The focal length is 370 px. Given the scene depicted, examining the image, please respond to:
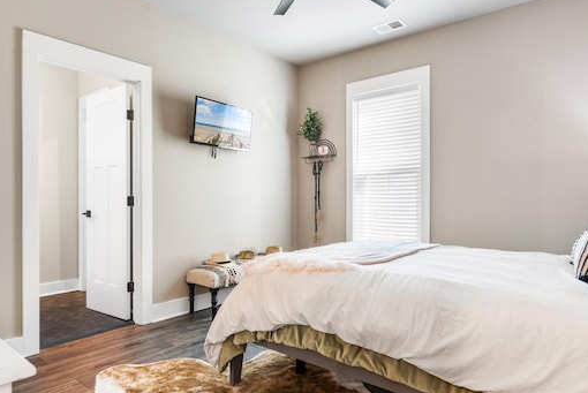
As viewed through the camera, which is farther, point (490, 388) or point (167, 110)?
point (167, 110)

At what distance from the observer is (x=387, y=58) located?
4189 mm

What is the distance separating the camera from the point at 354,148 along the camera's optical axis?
176 inches

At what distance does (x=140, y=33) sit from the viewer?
340cm

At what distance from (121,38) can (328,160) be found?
2.57m

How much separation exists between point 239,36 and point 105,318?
3188mm

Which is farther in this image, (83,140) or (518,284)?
(83,140)

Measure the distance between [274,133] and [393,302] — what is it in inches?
135

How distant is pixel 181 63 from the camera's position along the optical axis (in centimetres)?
372

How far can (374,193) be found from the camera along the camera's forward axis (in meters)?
4.34

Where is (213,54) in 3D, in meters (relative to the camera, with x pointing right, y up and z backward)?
(-0.85, 1.50, -3.99)

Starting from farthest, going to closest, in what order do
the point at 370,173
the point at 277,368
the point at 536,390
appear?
the point at 370,173, the point at 277,368, the point at 536,390

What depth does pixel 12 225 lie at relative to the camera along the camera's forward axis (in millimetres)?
2657

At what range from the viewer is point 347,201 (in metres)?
4.51

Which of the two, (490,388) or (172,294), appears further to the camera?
(172,294)

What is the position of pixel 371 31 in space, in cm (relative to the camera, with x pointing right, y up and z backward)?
(83, 174, -393)

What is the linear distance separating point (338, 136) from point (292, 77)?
3.50ft

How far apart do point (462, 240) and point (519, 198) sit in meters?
0.64

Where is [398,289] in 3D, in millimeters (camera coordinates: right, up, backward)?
(455, -406, -1605)

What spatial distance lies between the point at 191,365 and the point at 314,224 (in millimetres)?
2683

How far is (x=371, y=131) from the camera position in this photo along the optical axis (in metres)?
4.37

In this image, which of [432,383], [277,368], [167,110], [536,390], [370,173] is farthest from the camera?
[370,173]

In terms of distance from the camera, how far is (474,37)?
11.8ft
